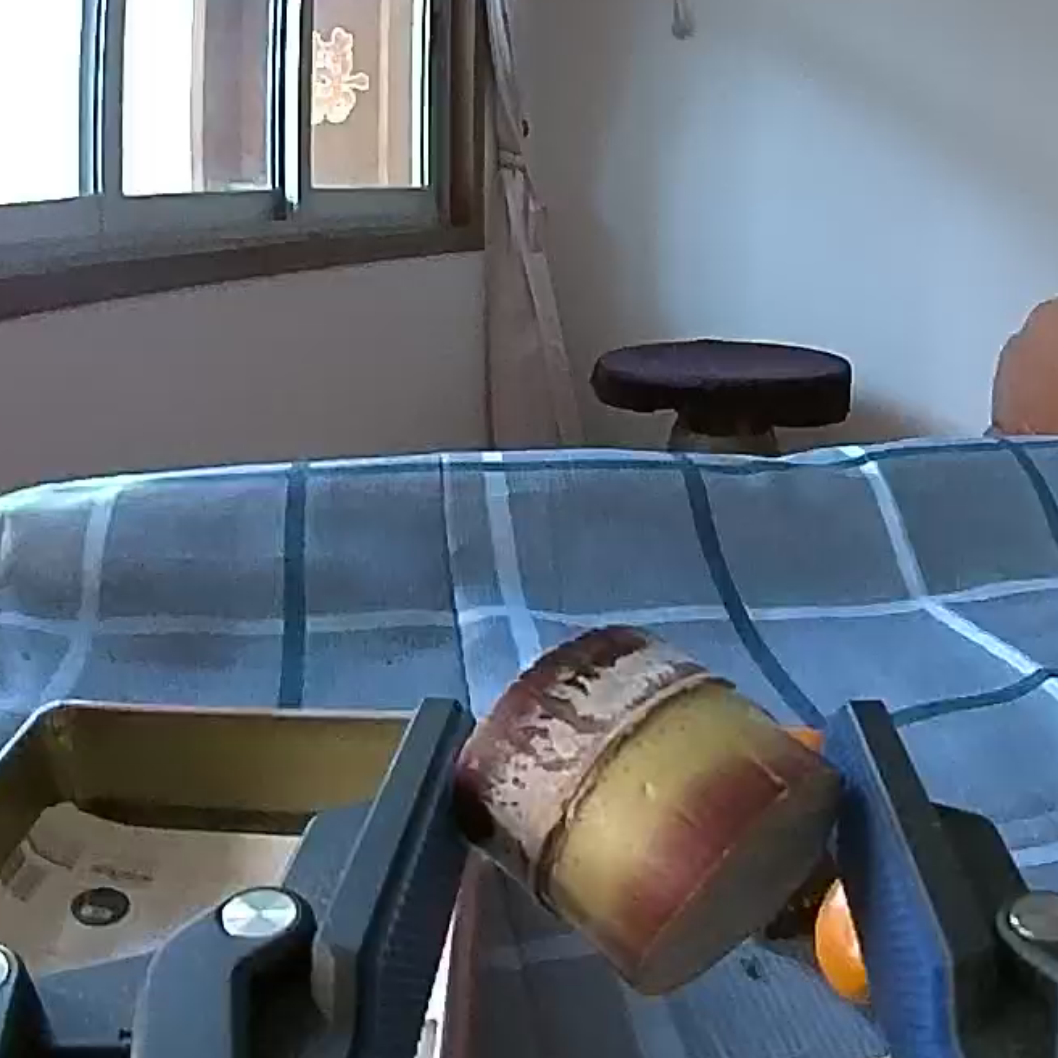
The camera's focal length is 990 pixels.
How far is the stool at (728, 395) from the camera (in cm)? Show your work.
Real size ≈ 59.2 cm
Opposite edges: (592, 390), (850, 401)
Apparent size = sqrt((850 - 592)^2 + (401 - 390)^2) = 258 px
Distance = focal length * real size / apparent size = 990 * 59.2 / 258 = 227.2 cm
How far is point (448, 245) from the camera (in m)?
2.38
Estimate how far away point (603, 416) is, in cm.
272.7
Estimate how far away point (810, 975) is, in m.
0.24
